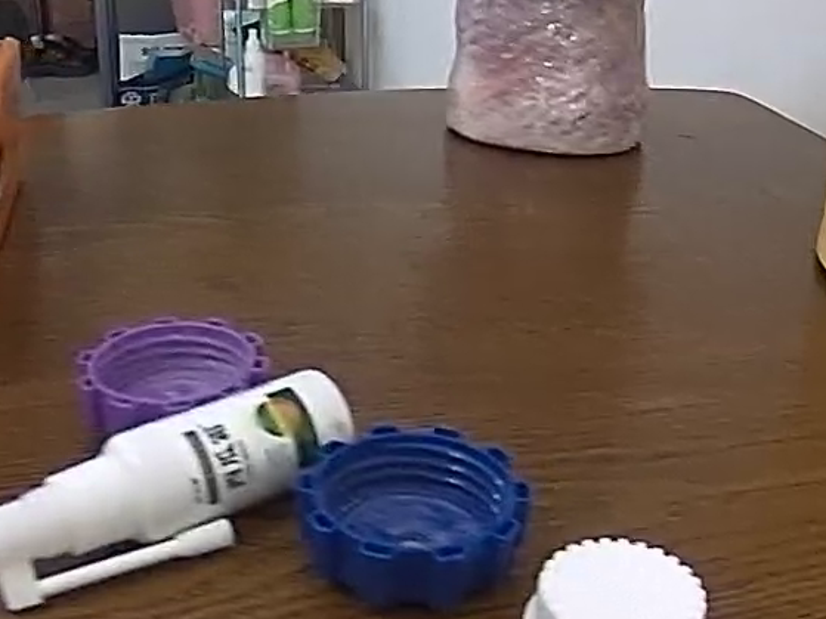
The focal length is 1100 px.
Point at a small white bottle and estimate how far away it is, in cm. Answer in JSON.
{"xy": [160, 488], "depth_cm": 25.5}
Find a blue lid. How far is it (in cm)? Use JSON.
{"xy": [398, 514], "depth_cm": 25.8}
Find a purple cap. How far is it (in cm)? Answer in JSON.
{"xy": [160, 367], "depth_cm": 30.8}
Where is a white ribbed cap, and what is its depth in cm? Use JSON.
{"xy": [612, 613], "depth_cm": 22.3}
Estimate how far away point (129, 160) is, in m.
0.536
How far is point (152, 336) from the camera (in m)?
0.324
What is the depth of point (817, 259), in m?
0.427
